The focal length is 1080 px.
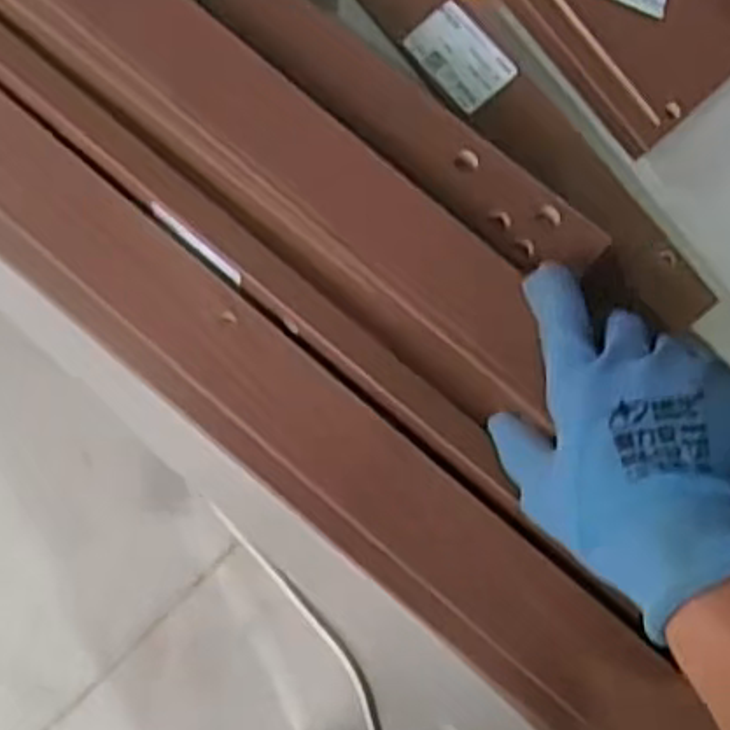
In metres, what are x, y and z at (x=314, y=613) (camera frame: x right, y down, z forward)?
(-0.062, 0.309, 1.357)

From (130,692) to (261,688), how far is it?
0.162 meters

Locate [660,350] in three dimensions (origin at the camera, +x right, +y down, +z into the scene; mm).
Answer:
(131, -6, 473)

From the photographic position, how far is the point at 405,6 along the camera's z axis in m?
0.651

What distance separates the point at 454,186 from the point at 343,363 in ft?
0.344

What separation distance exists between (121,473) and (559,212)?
3.159 ft

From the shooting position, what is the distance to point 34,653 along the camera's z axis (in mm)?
1360

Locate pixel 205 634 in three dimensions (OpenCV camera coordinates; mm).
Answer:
(-197, 337, 1374)

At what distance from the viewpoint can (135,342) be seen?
1.869ft

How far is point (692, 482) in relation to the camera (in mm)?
435

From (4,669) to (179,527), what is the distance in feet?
0.865

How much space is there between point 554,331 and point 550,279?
0.033 metres

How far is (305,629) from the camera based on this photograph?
1358mm

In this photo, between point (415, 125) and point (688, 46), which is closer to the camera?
point (415, 125)

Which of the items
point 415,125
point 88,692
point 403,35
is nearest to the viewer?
point 415,125

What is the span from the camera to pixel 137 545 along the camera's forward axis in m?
1.385

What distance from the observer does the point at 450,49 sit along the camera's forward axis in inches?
25.52

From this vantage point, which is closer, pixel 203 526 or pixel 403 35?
pixel 403 35

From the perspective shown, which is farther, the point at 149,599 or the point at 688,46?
the point at 149,599

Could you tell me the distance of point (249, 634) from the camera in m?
1.369

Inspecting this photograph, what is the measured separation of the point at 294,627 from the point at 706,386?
98.4cm

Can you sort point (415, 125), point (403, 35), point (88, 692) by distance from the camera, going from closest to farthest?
point (415, 125)
point (403, 35)
point (88, 692)

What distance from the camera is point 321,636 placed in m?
1.321
